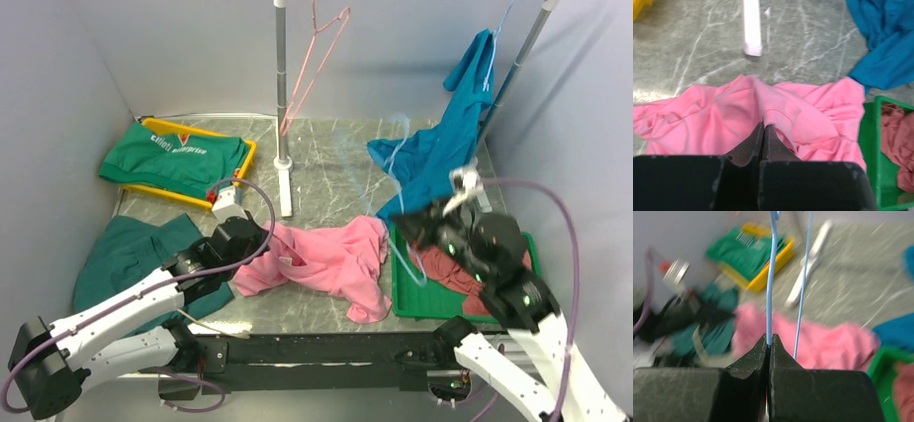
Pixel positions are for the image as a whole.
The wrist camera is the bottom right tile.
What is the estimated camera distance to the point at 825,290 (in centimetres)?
53.5

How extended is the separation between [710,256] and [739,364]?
0.82 metres

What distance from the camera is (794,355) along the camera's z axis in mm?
427

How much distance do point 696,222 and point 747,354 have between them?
85.9 cm

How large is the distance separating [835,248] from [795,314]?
0.918ft

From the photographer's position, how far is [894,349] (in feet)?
1.08

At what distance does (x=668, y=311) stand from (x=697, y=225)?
584 millimetres

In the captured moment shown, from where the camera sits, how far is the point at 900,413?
322 millimetres

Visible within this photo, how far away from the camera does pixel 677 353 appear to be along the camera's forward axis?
643 millimetres

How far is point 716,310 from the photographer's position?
1.312 ft

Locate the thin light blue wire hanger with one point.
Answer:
(770, 277)

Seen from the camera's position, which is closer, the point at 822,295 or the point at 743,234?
the point at 822,295

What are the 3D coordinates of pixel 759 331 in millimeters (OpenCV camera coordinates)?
(-48, 44, 485)

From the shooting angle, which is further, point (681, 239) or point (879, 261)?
point (681, 239)

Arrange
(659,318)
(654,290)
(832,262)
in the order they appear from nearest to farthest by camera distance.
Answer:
(659,318) < (832,262) < (654,290)

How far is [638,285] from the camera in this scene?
660 millimetres

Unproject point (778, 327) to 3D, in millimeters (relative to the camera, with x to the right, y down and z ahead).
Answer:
(6, 31, 465)

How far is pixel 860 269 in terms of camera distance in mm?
514
